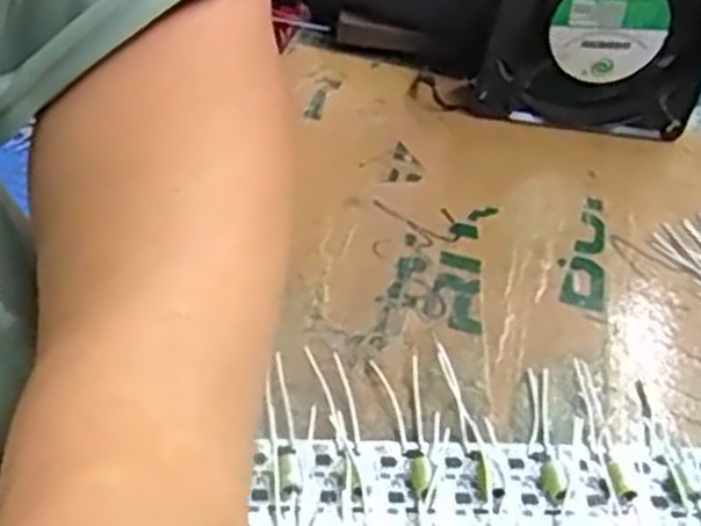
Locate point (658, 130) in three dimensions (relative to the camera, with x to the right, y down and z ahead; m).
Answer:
(0.172, -0.074, 0.526)

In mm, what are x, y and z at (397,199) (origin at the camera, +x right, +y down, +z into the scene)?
(22, -31, 442)

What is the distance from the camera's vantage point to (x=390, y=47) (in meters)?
0.57

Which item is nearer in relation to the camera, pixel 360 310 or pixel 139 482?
pixel 139 482

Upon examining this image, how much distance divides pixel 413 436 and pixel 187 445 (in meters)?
0.14

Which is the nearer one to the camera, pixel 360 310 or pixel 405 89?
pixel 360 310

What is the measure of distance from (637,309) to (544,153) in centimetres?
13.5

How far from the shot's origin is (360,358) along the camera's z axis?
352 millimetres

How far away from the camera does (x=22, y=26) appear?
269 mm

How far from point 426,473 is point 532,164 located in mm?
240

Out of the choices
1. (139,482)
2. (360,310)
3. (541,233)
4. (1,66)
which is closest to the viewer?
(139,482)

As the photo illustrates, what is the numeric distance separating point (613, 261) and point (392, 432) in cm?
16.0

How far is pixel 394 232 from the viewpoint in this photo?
1.382 ft

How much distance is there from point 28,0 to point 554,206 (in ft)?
0.93

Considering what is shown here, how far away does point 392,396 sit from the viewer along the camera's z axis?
0.34 meters

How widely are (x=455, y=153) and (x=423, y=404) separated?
0.649ft

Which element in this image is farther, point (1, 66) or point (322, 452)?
point (322, 452)

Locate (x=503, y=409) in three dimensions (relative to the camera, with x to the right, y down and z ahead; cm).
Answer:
(5.6, 5.5, 34.0)

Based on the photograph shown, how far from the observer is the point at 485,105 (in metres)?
0.52

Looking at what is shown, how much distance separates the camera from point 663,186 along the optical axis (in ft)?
1.60

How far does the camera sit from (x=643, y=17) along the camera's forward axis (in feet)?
1.59

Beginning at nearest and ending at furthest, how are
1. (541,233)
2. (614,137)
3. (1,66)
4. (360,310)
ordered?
(1,66), (360,310), (541,233), (614,137)

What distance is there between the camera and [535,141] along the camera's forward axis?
0.52 m
